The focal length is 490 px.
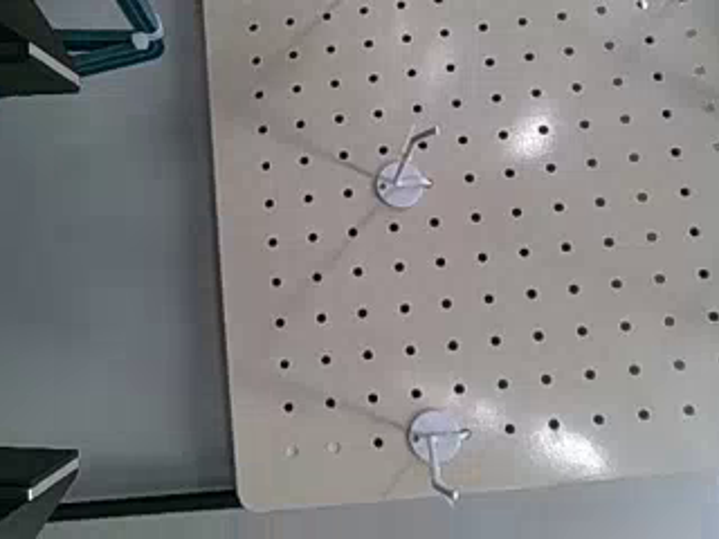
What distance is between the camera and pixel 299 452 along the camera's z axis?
1.063 feet

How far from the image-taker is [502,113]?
0.362 metres

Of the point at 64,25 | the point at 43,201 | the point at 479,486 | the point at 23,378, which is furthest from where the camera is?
the point at 64,25

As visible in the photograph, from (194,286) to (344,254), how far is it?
12.1cm

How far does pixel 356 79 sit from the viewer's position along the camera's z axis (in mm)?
367

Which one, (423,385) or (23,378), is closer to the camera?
(423,385)

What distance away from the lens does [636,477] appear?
327 millimetres

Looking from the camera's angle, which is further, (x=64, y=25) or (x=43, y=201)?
(x=64, y=25)

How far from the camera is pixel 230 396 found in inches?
12.97

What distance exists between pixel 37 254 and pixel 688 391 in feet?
1.592

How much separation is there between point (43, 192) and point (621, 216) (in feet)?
1.454

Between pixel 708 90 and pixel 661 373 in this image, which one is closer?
pixel 661 373

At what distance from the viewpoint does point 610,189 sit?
354mm

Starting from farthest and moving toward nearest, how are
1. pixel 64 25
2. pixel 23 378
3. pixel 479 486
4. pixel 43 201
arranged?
1. pixel 64 25
2. pixel 43 201
3. pixel 23 378
4. pixel 479 486

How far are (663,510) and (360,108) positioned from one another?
350 mm

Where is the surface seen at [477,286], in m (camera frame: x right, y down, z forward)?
(0.080, 0.012, 0.342)

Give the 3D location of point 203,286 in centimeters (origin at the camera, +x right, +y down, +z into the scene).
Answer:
(-12.1, 1.3, 36.6)

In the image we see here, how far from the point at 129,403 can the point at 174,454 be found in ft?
0.171

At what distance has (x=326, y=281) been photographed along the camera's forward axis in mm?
342

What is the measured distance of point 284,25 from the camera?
375mm

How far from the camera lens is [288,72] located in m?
0.368

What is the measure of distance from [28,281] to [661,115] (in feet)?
1.620

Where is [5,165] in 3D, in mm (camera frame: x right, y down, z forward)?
(-299, -89, 384)
